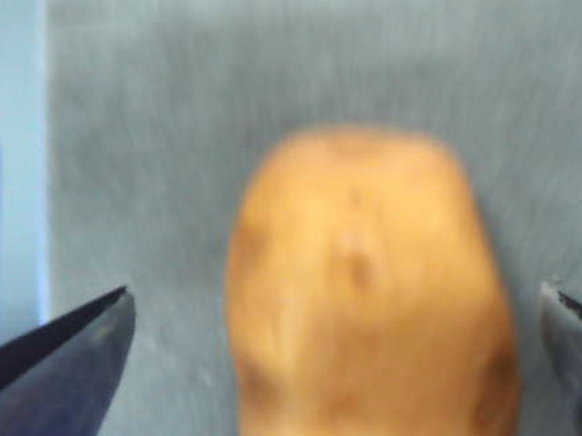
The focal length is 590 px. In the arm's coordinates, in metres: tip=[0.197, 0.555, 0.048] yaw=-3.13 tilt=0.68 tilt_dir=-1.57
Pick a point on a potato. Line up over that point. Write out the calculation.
Potato: pixel (370, 308)
Where the gripper would land: (347, 301)
Gap right in the picture ≈ 0.004 m
Gap up in the picture ≈ -0.004 m
Picture right, in the arm's axes = (cos(yaw), sin(yaw)) = (cos(-3.13), sin(-3.13)) = (-1.000, -0.012)
Picture up, in the arm's axes = (-sin(yaw), cos(yaw)) = (0.012, -1.000)
Move = gap right · picture right + gap up · picture up = 0.004 · (-1.000, -0.012) + (-0.004) · (0.012, -1.000) = (-0.004, 0.004) m
Goal = tip + move = (0.197, 0.555) + (-0.004, 0.004) = (0.193, 0.559) m
Length of the move = √((-0.004)² + 0.004²) = 0.006 m
Lined up before the move (within 0.02 m)? 0.006 < 0.02, so yes
